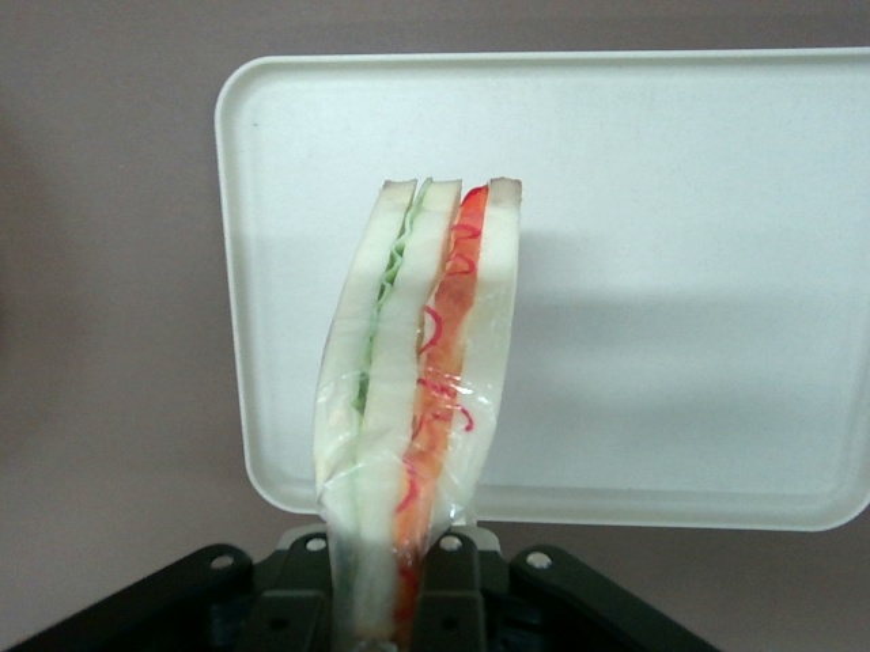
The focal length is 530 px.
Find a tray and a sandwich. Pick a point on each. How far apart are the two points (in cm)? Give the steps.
Tray: at (679, 272), depth ≈ 29.3 cm
Sandwich: at (415, 382), depth ≈ 12.9 cm
Difference in the image plane ≈ 14.7 cm
Depth difference = 29.3 - 12.9 = 16.4 cm
Distance = sqrt(difference in the image plane^2 + depth difference^2) = sqrt(14.7^2 + 16.4^2) = 22.0 cm
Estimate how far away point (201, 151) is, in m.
0.30
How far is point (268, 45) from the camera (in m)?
0.28
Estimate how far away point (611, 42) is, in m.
0.27
